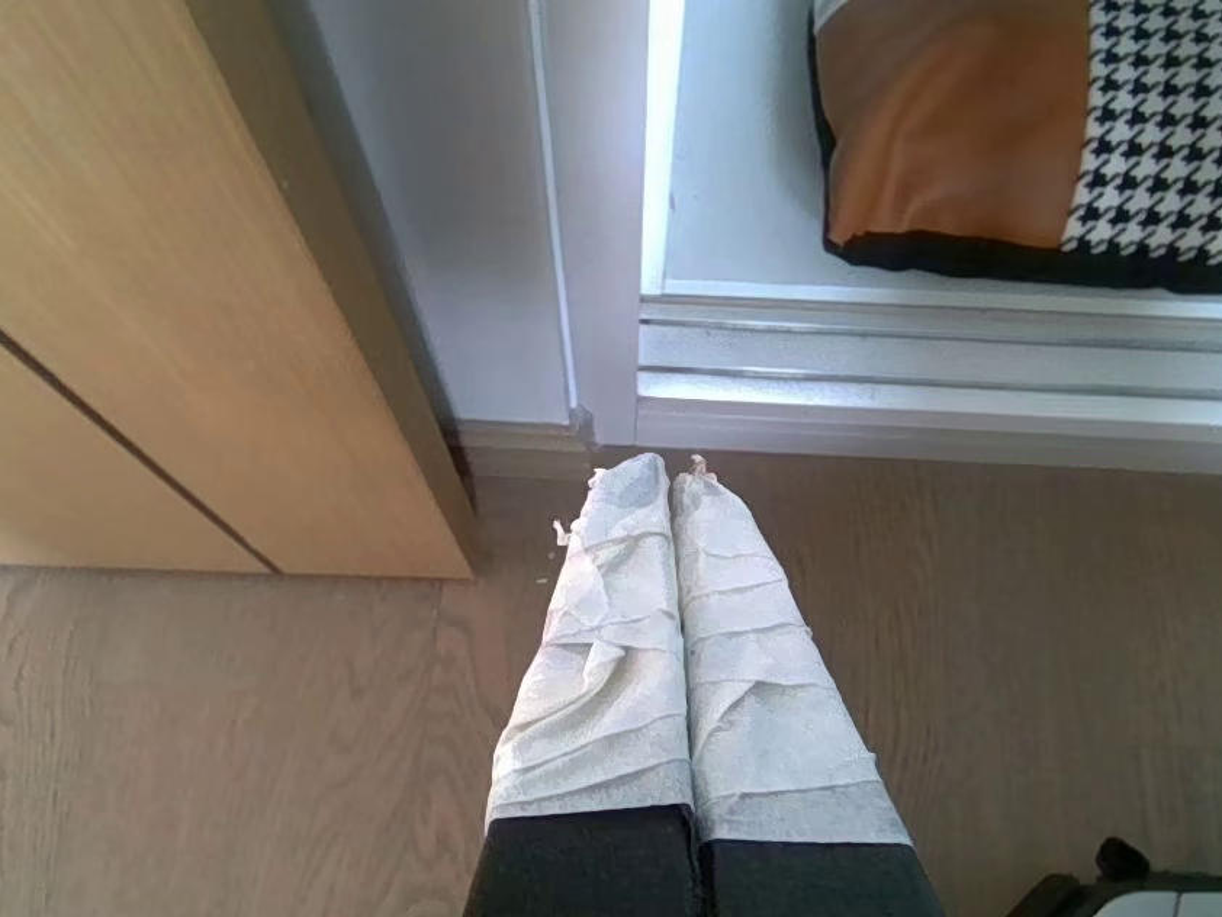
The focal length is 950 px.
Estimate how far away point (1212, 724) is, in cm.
71.3
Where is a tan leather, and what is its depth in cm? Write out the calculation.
Pixel: (952, 74)
Edges: (829, 124), (1084, 124)
Size in pixels = 1084 - 829 = 255 px
Real size ≈ 17.1 cm
Depth = focal length · real size / size in pixels = 950 · 17.1 / 255 = 63.7 cm
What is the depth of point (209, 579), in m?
0.758
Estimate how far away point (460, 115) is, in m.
0.426
